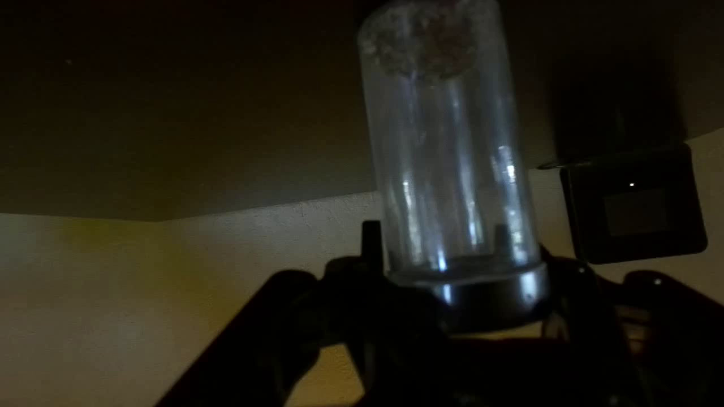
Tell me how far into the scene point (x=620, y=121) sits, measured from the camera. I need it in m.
0.310 metres, roughly.
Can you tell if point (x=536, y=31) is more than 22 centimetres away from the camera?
no
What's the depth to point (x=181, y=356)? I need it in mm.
It's 609 millimetres away.
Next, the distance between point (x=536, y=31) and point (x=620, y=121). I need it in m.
I get 0.205 metres.
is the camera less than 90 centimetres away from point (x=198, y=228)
yes
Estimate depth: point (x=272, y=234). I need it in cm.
Depth: 56.5 centimetres.
